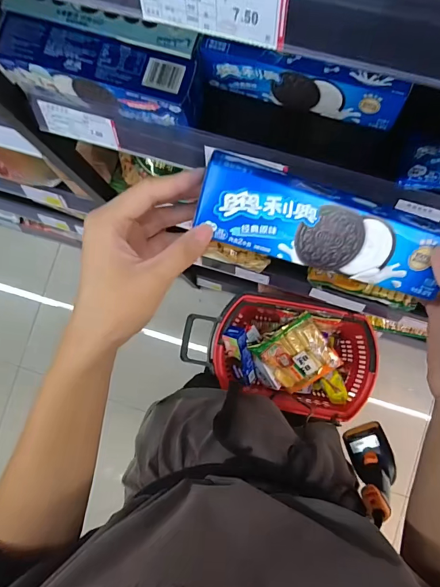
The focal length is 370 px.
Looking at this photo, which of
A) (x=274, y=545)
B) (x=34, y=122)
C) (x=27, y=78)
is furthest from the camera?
(x=34, y=122)

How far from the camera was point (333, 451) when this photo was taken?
0.477 meters

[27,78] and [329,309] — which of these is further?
[329,309]

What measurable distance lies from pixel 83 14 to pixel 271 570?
0.538 metres

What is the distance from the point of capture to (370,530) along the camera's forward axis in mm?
281

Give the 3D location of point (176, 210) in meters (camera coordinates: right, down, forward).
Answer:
(-0.035, -0.067, 0.327)

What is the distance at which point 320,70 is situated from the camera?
383mm

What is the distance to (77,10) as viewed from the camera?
1.408 feet

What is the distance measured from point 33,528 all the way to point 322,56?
50.2 cm

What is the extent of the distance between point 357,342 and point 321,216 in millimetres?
956

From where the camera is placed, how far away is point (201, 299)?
4.967 feet

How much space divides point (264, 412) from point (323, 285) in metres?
0.487

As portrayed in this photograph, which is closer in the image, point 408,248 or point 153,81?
point 408,248

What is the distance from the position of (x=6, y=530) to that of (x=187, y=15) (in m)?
0.395

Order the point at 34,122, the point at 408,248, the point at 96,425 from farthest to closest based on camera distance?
the point at 34,122
the point at 96,425
the point at 408,248

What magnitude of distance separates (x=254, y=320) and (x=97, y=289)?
3.461 feet

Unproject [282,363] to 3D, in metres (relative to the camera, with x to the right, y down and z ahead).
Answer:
(0.188, 0.212, 1.070)

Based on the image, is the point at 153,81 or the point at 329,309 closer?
the point at 153,81

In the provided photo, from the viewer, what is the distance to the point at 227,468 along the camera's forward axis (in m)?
0.391

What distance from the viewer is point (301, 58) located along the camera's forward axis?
0.386 metres

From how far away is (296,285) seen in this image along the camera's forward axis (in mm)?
1104

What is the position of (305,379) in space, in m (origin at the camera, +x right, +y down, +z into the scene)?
(0.265, 0.268, 1.099)

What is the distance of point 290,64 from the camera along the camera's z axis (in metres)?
0.388
